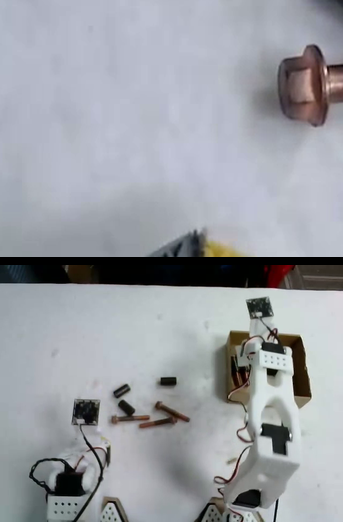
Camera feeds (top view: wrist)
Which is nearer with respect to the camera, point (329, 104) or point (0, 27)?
point (329, 104)

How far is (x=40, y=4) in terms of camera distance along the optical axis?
16.1 cm

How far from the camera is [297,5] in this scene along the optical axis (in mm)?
153

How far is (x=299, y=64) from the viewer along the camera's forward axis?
134 mm

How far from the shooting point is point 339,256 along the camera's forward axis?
0.137 m

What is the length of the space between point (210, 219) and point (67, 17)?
68 millimetres

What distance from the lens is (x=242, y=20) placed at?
0.154 meters

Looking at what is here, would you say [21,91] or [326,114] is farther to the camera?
[21,91]

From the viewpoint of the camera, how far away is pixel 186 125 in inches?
5.88

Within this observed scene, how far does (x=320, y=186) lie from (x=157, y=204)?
1.70 inches

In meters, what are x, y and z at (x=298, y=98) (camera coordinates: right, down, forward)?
(0.031, -0.007, 0.133)

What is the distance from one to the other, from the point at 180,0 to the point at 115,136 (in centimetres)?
4.2

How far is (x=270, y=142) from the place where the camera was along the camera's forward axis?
0.146 meters

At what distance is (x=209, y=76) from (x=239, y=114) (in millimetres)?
13

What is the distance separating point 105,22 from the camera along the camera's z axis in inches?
6.23

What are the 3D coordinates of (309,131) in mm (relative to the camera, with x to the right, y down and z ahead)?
(37, 1, 145)

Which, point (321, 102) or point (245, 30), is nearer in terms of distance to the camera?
point (321, 102)

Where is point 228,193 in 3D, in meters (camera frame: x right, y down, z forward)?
(0.015, 0.017, 0.144)

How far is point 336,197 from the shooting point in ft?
0.461

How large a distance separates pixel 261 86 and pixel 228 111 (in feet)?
0.038

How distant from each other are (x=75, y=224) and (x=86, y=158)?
1.8cm
